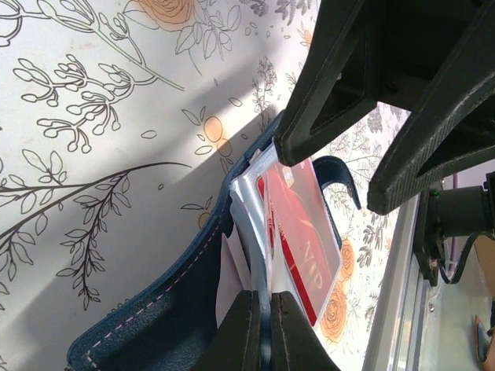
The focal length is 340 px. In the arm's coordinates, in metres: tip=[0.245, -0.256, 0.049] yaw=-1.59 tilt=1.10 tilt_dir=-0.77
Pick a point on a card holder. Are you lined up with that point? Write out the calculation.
Card holder: pixel (151, 339)
Where the gripper would land, going straight down: (179, 306)
Error right in the picture ≈ -0.010 m
Error up in the picture ≈ -0.010 m
Picture right, in the arm's axes = (cos(yaw), sin(yaw)) = (cos(-1.59), sin(-1.59)) = (-0.019, -1.000)
Picture up, in the arm's axes = (-sin(yaw), cos(yaw)) = (1.000, -0.019)
Move = error right × picture right + error up × picture up = -0.010 × (-0.019, -1.000) + (-0.010) × (1.000, -0.019) = (-0.010, 0.010) m
Target = tip + move = (0.245, -0.256) + (-0.010, 0.010) = (0.235, -0.246) m
Distance to move = √((-0.010)² + 0.010²) = 0.014 m
Lined up (within 0.02 m)? 0.014 < 0.02, so yes
